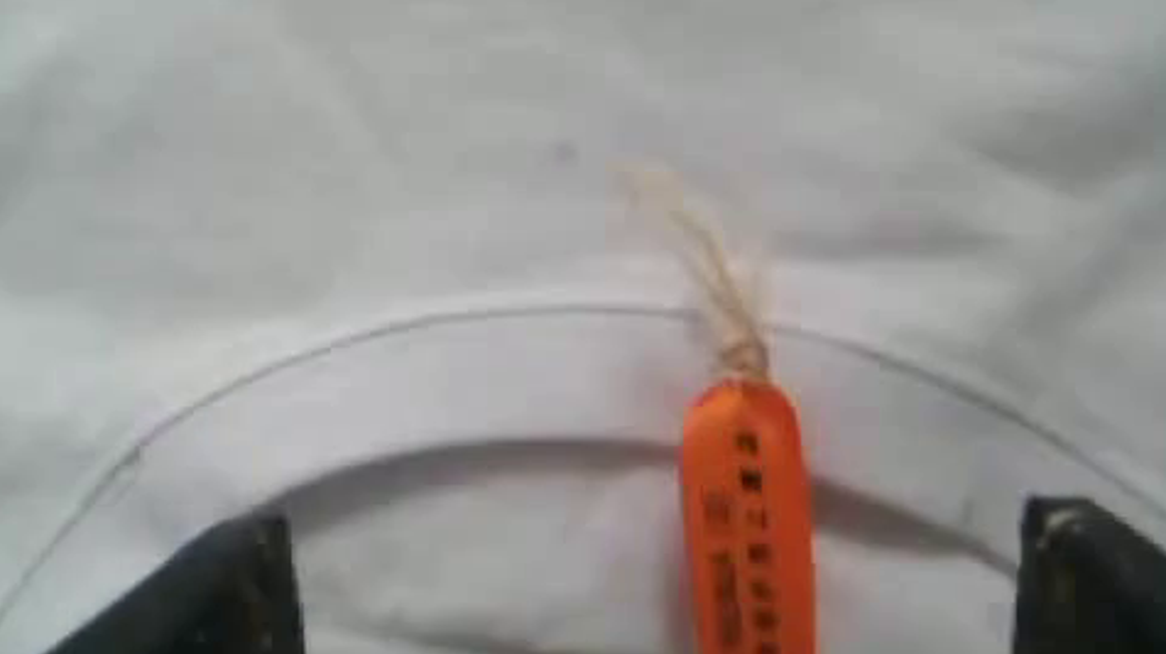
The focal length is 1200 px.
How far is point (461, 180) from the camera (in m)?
0.17
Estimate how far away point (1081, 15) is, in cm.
15.4
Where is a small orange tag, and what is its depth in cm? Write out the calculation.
Location: (745, 473)
Opposite edges: (686, 550), (811, 545)
Apparent span = √((811 − 686)² + (550 − 545)²) = 125 px
Real span ≈ 1.6 cm
Depth = focal length × real span / apparent span = 1200 × 1.6 / 125 = 15.4 cm
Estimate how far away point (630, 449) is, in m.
0.16
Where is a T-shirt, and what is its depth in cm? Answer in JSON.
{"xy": [270, 52], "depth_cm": 17.3}
